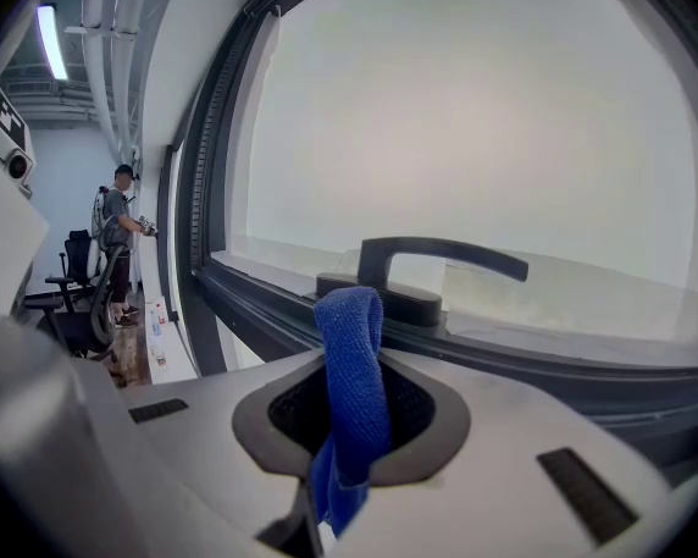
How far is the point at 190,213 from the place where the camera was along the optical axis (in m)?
0.32

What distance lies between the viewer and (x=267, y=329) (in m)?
0.17

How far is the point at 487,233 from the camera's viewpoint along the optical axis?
12.3 cm

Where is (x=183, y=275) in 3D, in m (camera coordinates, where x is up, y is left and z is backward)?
(0.000, 0.386, -0.350)

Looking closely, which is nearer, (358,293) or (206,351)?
(358,293)

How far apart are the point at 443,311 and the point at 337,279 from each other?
0.10 m

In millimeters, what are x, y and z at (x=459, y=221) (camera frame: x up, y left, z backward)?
(47, -92, -134)

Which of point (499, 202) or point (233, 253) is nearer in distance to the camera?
point (499, 202)

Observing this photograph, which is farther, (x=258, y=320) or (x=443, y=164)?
(x=258, y=320)

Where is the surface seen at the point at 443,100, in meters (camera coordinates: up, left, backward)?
(0.164, -0.088, -0.113)

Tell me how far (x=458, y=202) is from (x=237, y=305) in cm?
25.9

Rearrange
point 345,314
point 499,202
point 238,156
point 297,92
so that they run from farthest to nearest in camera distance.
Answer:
1. point 238,156
2. point 297,92
3. point 499,202
4. point 345,314

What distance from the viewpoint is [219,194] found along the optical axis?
0.34 meters

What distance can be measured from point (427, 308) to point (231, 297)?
23.0cm

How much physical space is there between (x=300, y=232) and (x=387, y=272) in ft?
0.48

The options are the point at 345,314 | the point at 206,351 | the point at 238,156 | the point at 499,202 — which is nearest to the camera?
the point at 345,314

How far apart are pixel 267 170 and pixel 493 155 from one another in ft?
1.05

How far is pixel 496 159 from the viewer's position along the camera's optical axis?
0.345ft

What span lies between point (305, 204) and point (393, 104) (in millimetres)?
160

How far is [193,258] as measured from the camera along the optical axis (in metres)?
0.34

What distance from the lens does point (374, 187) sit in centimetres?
17.2

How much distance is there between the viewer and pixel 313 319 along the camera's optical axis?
161 millimetres

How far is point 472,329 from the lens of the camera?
0.12 m
